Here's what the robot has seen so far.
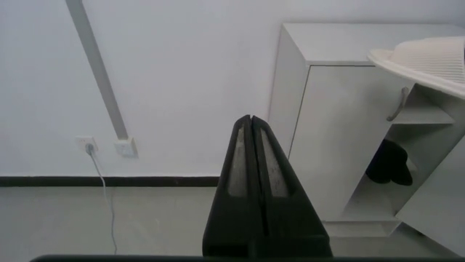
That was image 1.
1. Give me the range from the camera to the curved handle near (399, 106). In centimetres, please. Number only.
54
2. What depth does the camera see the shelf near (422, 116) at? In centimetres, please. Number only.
67
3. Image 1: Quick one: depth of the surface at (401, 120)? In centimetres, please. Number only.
65
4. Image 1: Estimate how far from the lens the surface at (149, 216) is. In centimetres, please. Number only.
104
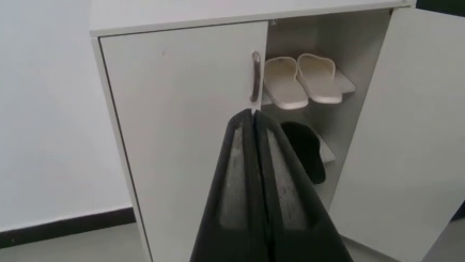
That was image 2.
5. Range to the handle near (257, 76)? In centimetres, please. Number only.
56
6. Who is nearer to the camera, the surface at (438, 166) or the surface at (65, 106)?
surface at (438, 166)
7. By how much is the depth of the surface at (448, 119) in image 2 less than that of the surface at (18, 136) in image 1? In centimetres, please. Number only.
31
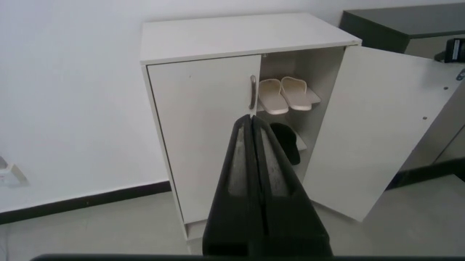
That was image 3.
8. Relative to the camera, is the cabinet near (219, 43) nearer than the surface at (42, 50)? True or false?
True.
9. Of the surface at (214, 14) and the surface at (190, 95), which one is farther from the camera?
surface at (214, 14)
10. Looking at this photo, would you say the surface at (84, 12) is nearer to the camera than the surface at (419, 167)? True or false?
True.
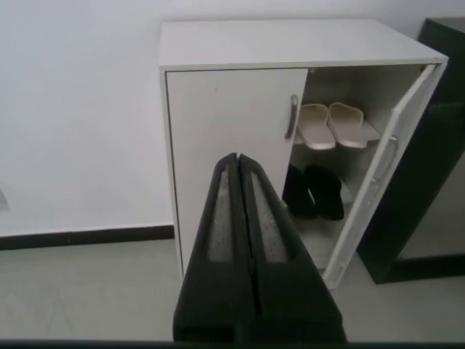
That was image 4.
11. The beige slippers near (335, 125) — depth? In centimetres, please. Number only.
76
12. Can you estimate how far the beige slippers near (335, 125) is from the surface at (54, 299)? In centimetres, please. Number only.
98
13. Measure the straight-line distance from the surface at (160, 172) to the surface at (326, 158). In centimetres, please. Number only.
53
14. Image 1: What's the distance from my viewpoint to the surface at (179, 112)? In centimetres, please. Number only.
88
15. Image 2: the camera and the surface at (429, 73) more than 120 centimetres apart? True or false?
False.
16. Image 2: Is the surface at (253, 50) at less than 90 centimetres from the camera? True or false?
True.
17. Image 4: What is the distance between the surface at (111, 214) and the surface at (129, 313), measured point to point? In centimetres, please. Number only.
33
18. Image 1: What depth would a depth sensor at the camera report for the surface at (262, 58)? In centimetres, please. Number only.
75
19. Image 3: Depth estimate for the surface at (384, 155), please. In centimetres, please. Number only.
68
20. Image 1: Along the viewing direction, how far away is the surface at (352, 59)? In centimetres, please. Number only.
47
